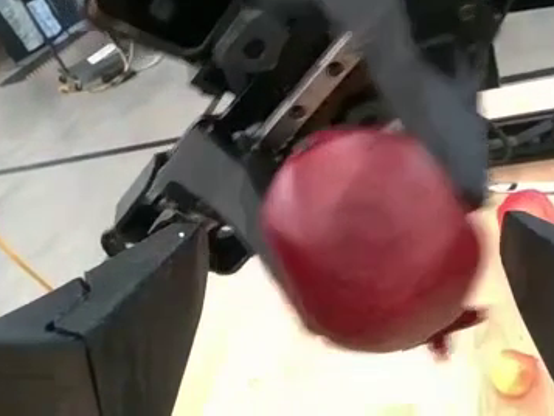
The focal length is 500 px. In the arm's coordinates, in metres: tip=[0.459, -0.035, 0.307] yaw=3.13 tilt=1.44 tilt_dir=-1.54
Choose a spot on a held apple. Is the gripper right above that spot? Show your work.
Held apple: pixel (373, 238)
Where the gripper would land: (353, 229)
Gap right in the picture: about 0.005 m
Gap up in the picture: about -0.016 m
Picture right, in the arm's axes = (cos(yaw), sin(yaw)) = (cos(3.13), sin(3.13)) = (-1.000, 0.012)
Picture up, in the arm's axes = (-sin(yaw), cos(yaw)) = (-0.012, -1.000)
Move = gap right * picture right + gap up * picture up = 0.005 * (-1.000, 0.012) + (-0.016) * (-0.012, -1.000) = (-0.005, 0.016) m
Goal = tip + move = (0.459, -0.035) + (-0.005, 0.016) = (0.454, -0.019) m
Length of the move = sqrt((-0.005)^2 + 0.016^2) = 0.017 m
Lined up (within 0.02 m)? 0.017 < 0.02, so yes
